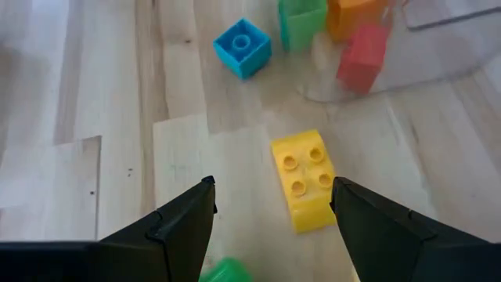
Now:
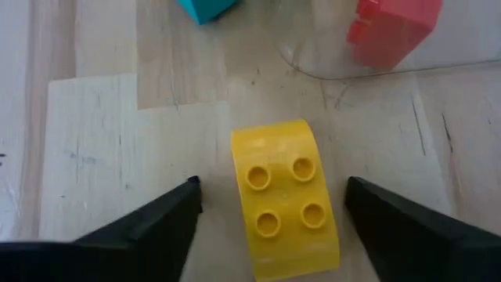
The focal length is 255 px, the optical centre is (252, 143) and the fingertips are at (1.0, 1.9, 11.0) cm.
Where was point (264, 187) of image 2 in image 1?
[294, 167]
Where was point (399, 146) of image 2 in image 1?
[381, 141]
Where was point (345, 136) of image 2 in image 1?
[344, 137]
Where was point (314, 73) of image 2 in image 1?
[319, 99]
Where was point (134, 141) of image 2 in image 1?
[209, 154]
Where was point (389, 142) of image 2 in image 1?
[373, 139]
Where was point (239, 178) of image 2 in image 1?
[278, 164]
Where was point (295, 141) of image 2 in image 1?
[310, 140]
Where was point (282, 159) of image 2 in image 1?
[303, 150]
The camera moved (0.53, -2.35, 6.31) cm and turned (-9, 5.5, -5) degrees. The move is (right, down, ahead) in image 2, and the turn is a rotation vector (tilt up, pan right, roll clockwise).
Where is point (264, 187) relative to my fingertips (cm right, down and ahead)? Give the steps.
Same point in image 1: (294, 167)
Lens distortion: small
With the camera's turn undone = (294, 167) rotated by (9, -5.5, 5) degrees = (269, 129)
Disparity in y = 129 - 187 = -58 px
Pixels from centre = 129 - 143 = -14 px
Depth = (focal length × move down - pixels from centre × move ahead) / disparity = (255 × (-2.35) - (-14) × 6.31) / (-58) = (-599.25 - (-88.34)) / (-58) = -510.91 / (-58) = 8.8 cm
Right of the camera = (x - centre x) × depth / focal length = (264 - 252) × 8.8 / 255 = 0.4 cm
Down from the camera = (y - centre y) × depth / focal length = (187 - 143) × 8.8 / 255 = 1.5 cm
Offset = (right, down, depth) - fingertips = (0.4, 1.5, 8.8) - (1.0, 1.9, 11.0) = (-0.6, -0.4, -2.2) cm
Is that point where the fingertips would close? maybe
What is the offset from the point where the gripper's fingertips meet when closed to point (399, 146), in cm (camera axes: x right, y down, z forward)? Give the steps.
Same point in image 1: (381, 141)
Lens distortion: small
With the camera's turn undone = (381, 141) rotated by (9, -5.5, 5) degrees = (354, 111)
Disparity in x = 354 - 399 = -45 px
Pixels from centre = 354 - 252 = 102 px
Depth = (focal length × move right - pixels from centre × move ahead) / disparity = (255 × 0.53 - 102 × 6.31) / (-45) = (135.15 - 643.62) / (-45) = -508.47 / (-45) = 11.3 cm
Right of the camera = (x - centre x) × depth / focal length = (399 - 252) × 11.3 / 255 = 6.5 cm
Down from the camera = (y - centre y) × depth / focal length = (146 - 143) × 11.3 / 255 = 0.1 cm
Offset = (right, down, depth) - fingertips = (6.5, 0.1, 11.3) - (1.0, 1.9, 11.0) = (5.5, -1.8, 0.3) cm
Is that point where the fingertips would close? no
